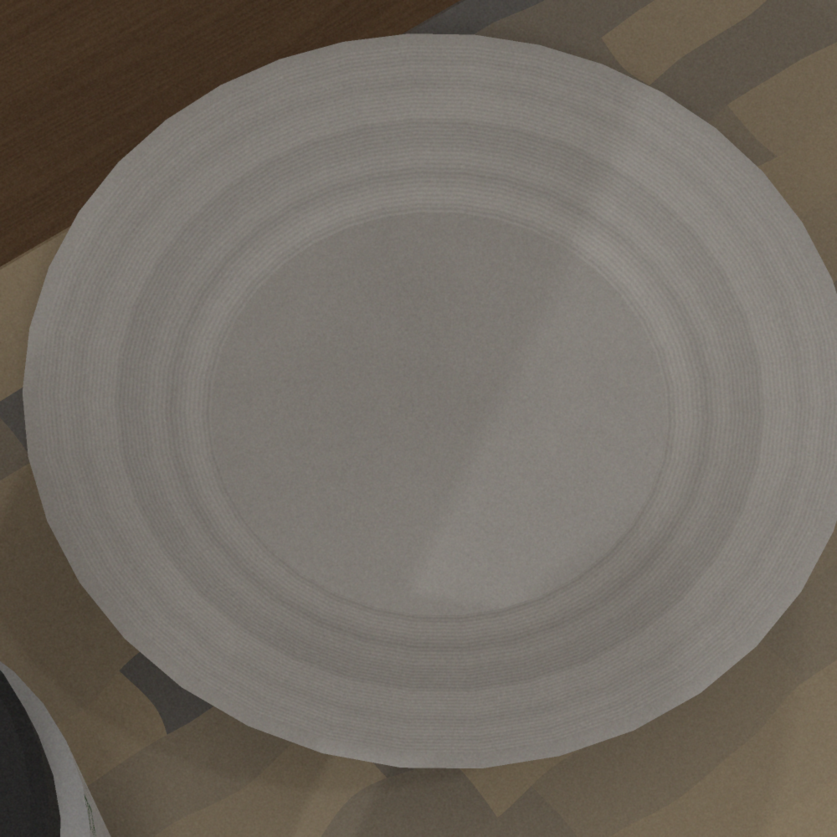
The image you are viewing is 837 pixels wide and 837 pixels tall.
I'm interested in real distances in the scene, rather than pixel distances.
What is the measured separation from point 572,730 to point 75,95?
4.352ft

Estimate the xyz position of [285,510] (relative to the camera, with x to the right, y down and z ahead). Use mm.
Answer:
(-29, 20, 428)

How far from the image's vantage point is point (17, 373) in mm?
448

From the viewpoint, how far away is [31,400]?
1.377 ft

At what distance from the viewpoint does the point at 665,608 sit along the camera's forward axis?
41.0 cm

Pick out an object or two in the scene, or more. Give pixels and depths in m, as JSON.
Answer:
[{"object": "plate", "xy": [437, 401], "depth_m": 0.442}]

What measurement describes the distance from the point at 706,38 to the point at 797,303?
0.093 metres

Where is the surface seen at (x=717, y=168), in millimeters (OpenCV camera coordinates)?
(70, -59, 453)

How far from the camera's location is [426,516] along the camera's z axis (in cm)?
42.8

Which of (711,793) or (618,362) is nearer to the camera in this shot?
(711,793)

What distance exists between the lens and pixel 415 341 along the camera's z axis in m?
0.449

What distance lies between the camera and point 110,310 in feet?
1.435

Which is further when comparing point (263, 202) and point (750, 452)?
point (263, 202)

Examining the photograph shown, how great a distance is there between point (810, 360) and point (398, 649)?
113 mm

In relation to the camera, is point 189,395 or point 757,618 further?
point 189,395

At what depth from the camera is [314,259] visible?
458 mm

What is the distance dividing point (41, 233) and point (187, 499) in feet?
3.883

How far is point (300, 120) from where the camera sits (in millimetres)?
462
